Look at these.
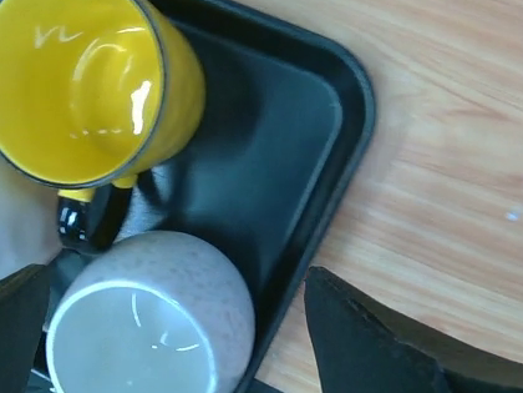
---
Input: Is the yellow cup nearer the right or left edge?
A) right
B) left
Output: B)
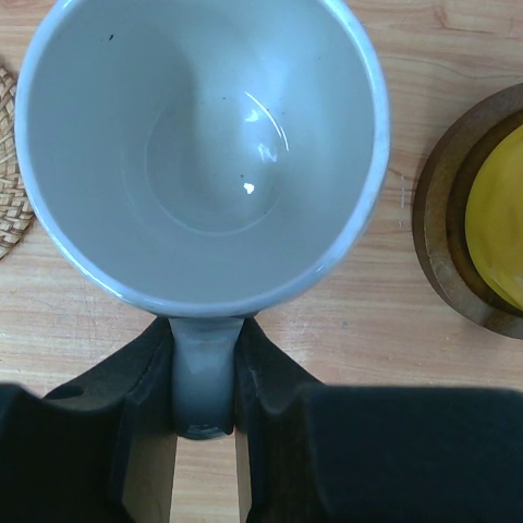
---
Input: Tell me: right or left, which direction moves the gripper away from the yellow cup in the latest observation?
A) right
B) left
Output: B)
